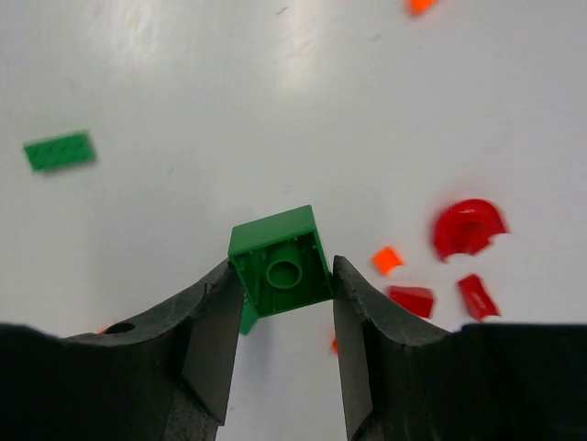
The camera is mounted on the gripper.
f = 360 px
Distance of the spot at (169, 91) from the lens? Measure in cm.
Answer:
20.7 cm.
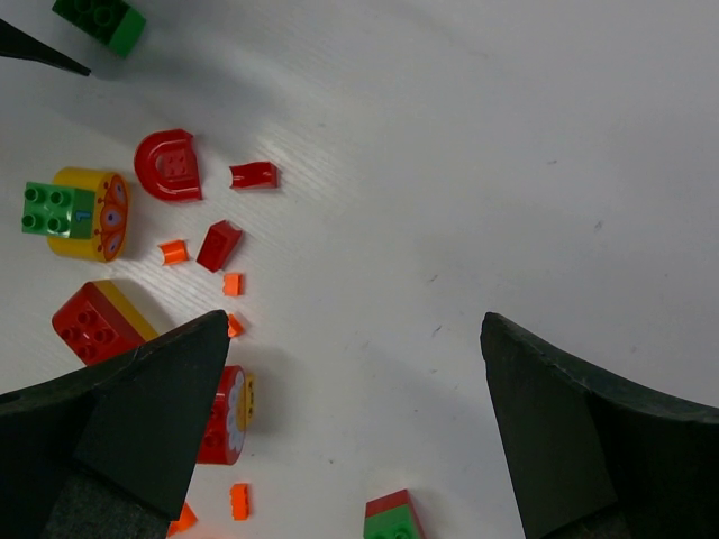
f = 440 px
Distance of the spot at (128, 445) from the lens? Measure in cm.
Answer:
9.0 cm.
